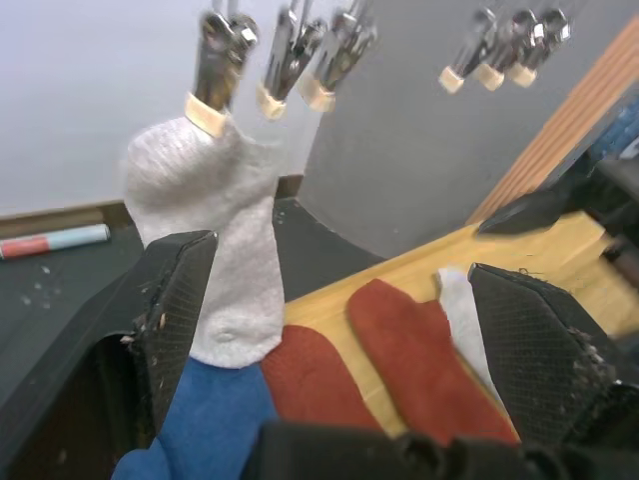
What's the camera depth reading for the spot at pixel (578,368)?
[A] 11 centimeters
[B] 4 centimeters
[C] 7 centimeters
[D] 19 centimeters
[C]
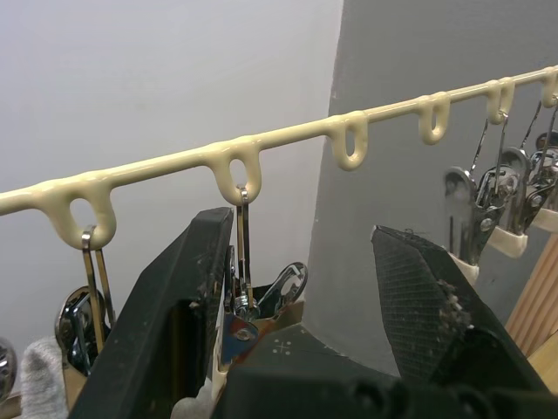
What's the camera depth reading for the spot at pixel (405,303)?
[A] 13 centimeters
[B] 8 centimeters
[B]
